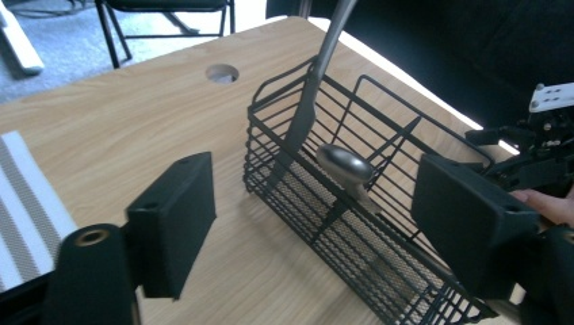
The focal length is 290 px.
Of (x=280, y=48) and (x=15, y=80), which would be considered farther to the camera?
(x=15, y=80)

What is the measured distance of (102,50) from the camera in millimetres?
1396

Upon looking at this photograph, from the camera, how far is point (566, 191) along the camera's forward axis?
34.2 cm

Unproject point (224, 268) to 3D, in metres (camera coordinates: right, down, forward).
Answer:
(-0.057, 0.096, 0.266)

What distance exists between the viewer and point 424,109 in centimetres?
46.3

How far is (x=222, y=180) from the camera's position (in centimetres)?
32.4

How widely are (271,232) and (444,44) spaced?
120.1 cm

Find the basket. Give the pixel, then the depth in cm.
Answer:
[379, 224], 17.4 cm

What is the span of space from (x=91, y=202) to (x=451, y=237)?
312 mm

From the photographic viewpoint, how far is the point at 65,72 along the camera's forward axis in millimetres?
1271

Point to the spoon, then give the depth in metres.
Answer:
(345,163), 0.221 metres

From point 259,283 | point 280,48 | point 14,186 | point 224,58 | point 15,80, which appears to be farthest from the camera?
point 15,80

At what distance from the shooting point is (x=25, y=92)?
1.166m

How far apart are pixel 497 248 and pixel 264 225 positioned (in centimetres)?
24.4

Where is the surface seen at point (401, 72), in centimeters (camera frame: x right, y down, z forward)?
(53.1, -42.1, 136.2)

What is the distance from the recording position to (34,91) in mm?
1179

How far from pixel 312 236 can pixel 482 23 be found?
114.3 cm

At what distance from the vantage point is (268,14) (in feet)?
4.690

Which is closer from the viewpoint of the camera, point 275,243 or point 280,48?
point 275,243
